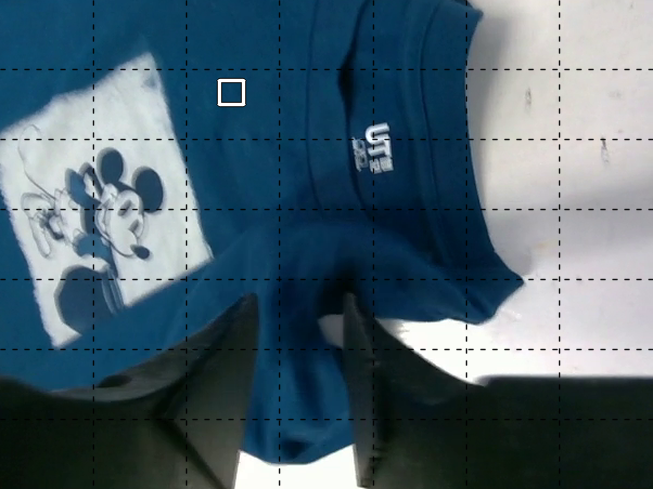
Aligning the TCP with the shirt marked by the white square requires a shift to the left.
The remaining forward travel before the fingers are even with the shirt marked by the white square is 0.131 m.
